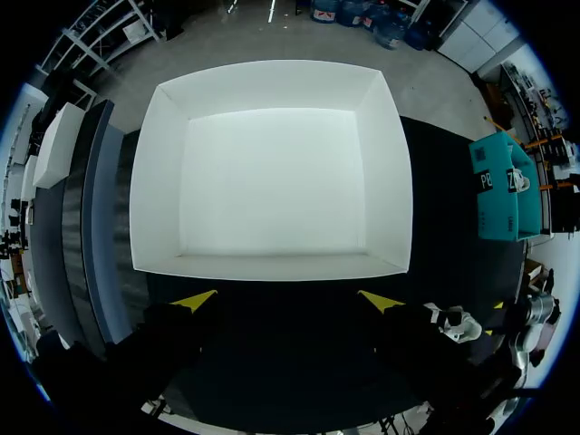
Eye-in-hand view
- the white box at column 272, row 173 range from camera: 13.6 in.
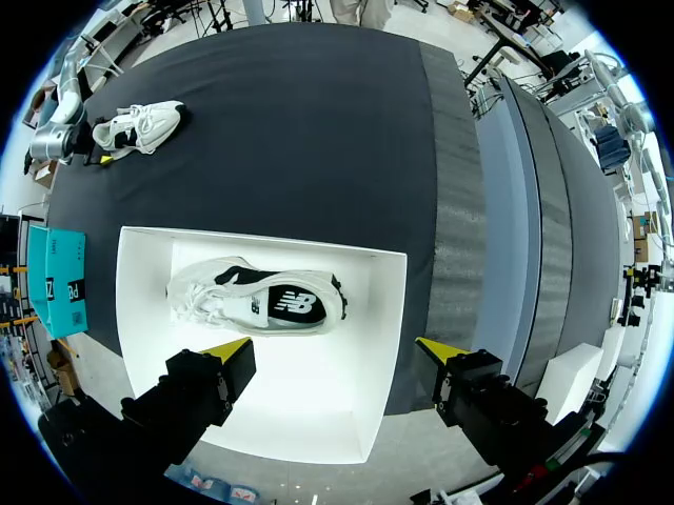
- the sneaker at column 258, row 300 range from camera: 10.4 in.
